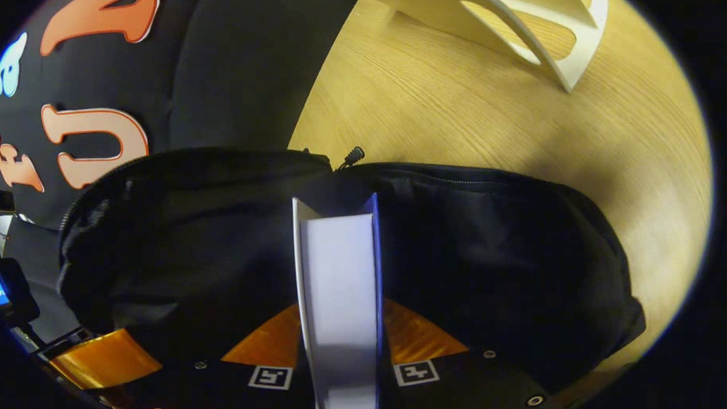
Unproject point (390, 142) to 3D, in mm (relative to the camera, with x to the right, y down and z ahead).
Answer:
(35, -87, 308)

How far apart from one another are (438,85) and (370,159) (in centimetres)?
14.6

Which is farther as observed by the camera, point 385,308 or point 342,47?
point 342,47

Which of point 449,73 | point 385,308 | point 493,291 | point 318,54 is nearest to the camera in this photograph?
point 385,308

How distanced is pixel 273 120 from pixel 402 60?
1.303ft

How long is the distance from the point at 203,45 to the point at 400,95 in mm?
386

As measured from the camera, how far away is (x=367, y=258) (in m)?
0.10

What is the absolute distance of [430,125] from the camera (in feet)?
0.82

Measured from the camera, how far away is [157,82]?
31.2 centimetres

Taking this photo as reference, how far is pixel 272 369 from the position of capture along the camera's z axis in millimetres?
66

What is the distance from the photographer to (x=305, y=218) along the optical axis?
110 millimetres

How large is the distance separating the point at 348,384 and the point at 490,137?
0.22m

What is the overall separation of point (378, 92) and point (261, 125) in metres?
0.36

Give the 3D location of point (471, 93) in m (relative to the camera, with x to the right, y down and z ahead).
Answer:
(0.107, -0.116, 0.204)

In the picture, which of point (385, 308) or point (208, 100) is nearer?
point (385, 308)

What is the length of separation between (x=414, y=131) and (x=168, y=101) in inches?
19.10

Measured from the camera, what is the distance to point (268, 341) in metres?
0.09

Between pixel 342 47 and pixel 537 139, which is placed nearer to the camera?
pixel 537 139

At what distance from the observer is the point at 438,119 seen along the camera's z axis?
242 millimetres

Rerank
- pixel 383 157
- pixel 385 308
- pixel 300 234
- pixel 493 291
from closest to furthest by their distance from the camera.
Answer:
pixel 300 234
pixel 385 308
pixel 493 291
pixel 383 157

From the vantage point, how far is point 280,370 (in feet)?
0.22

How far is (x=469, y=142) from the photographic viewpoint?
0.21 metres

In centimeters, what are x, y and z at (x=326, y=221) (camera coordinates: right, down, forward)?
(-1.5, 0.8, 10.3)
